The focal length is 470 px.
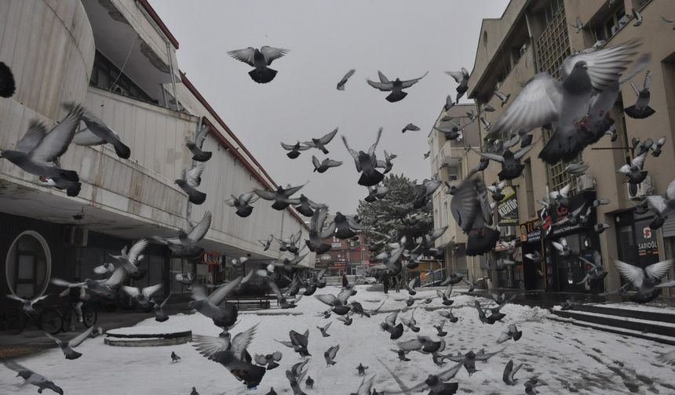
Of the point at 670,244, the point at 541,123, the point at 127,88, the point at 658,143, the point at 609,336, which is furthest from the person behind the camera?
the point at 127,88

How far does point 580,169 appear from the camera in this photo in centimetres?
937

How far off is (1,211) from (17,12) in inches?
277

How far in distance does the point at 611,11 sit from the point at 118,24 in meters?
20.6

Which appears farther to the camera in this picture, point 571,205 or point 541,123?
point 571,205

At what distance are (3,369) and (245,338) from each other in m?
5.54

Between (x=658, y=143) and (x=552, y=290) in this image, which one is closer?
(x=658, y=143)

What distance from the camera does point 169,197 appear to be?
760 inches

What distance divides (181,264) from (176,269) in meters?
0.80

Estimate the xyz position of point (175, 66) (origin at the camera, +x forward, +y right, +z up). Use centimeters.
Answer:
(2300, -789, 640)

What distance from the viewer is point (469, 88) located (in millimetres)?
38750

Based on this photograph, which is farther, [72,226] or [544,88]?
[72,226]

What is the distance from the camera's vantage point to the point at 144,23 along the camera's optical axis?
63.3 feet

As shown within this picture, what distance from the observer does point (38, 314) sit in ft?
46.3

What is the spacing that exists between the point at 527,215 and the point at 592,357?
22.3 metres

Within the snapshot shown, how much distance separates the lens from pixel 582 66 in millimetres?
3846

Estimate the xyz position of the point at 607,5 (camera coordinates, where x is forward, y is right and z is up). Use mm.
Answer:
(20422, 11648, 8325)

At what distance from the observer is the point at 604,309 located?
13812 millimetres

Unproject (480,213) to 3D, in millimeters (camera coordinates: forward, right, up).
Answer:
(5141, 1558, -175)

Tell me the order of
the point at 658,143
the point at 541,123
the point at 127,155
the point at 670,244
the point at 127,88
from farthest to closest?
the point at 127,88
the point at 670,244
the point at 658,143
the point at 127,155
the point at 541,123

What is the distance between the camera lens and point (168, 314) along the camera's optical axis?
66.3ft

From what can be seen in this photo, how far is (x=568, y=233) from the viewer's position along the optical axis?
82.2 feet

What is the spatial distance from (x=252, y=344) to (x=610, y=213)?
17295 mm
